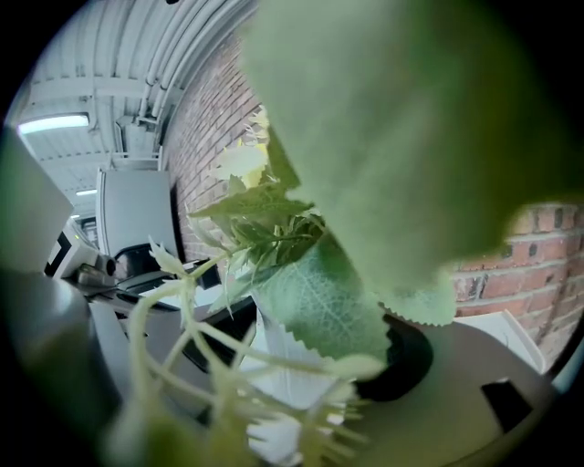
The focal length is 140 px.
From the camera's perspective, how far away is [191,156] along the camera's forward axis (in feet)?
2.05

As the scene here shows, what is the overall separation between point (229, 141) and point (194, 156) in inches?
14.92

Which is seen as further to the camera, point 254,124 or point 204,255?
point 204,255

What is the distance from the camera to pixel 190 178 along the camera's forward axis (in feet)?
2.13

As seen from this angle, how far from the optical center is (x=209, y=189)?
1.686ft

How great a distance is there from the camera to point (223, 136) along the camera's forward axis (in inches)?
16.51

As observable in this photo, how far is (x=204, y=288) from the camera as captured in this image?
51.9cm

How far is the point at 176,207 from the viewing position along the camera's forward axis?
0.91 meters

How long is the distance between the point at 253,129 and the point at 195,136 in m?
0.56

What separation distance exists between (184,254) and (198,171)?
72.9 centimetres

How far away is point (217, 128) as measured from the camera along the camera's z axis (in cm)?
43.7

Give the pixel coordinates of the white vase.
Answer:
(285, 388)

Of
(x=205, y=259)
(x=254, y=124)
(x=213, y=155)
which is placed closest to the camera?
(x=254, y=124)

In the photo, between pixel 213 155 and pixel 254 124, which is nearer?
pixel 254 124

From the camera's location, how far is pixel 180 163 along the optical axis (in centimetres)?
77.3

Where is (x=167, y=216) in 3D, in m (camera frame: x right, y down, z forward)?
(-0.917, -0.116, 0.777)

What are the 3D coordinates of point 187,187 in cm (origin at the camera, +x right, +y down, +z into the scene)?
(-65.4, -27.6, 69.0)

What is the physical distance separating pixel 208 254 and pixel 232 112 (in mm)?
622
